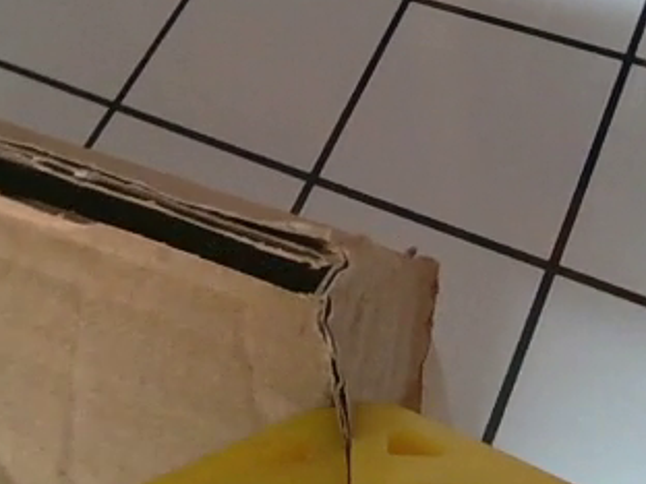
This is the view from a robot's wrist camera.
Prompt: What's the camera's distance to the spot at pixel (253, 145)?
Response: 0.343 m.

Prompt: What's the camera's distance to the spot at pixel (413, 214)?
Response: 0.320 m.

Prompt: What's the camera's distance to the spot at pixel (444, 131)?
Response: 0.332 m.

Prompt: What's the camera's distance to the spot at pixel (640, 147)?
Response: 0.317 m.

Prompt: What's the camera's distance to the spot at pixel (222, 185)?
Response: 0.337 m.

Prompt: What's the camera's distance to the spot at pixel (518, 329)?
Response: 0.297 m.

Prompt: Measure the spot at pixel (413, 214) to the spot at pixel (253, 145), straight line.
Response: 0.074 m.

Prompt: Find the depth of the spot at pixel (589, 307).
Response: 0.296 m.

